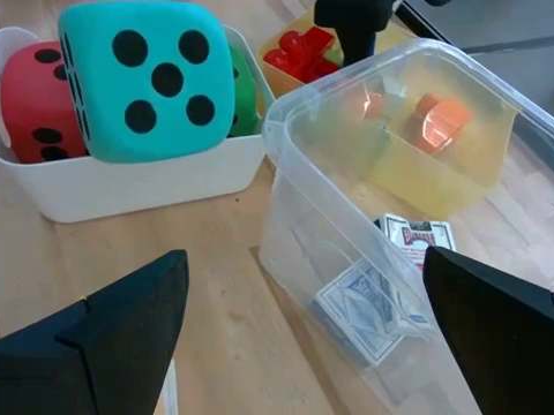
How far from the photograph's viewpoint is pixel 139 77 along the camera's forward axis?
185 millimetres

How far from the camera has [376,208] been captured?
14.49 inches

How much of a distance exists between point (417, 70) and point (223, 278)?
0.704 ft

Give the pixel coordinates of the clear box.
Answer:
(386, 173)

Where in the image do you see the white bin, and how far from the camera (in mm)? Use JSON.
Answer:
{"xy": [120, 173], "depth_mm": 253}

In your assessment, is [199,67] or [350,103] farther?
[350,103]

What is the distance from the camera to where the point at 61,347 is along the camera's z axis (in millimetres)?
57

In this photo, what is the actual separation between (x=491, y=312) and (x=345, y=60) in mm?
364

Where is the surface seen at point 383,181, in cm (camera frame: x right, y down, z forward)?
(10.7, -2.6, 37.8)

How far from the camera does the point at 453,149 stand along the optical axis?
0.377 m

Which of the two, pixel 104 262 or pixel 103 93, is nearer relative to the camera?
pixel 103 93

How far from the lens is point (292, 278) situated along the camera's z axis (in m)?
0.288

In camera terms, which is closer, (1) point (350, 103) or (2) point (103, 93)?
(2) point (103, 93)

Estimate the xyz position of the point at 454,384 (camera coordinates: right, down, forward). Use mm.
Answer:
(137, 137, 289)

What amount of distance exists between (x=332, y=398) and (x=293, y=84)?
0.914ft

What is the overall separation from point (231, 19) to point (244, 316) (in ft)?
1.275

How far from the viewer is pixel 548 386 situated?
65 mm

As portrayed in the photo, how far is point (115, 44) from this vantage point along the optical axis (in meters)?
0.176

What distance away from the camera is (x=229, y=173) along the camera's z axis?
30.4cm
